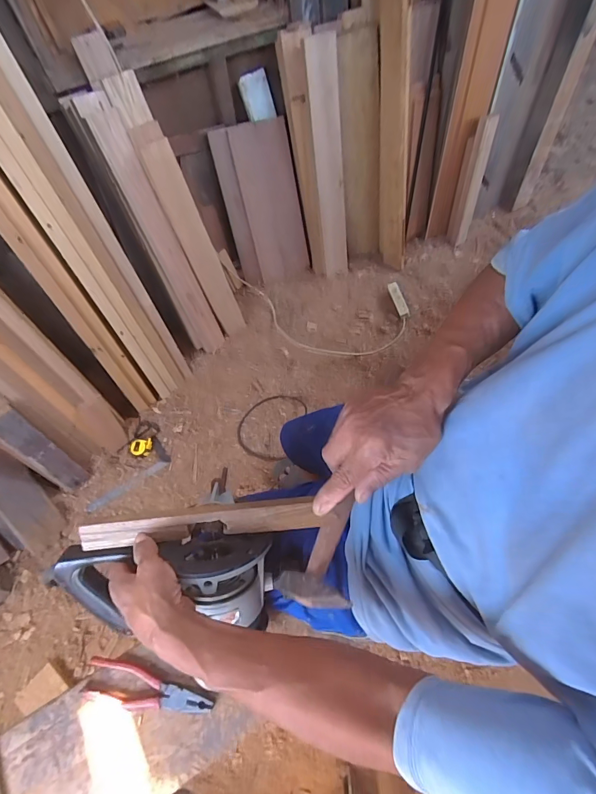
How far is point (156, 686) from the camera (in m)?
0.538
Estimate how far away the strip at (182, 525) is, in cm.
46.4
